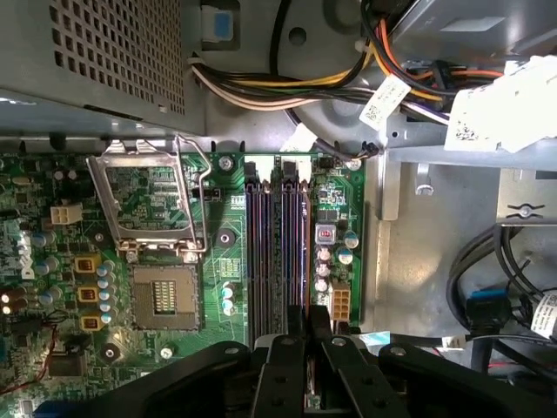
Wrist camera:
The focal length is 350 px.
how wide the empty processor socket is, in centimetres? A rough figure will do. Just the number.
4
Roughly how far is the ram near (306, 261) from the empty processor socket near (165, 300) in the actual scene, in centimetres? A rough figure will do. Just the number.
9
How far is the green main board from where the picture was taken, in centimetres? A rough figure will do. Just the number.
21
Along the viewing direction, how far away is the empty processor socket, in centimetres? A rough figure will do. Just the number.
21
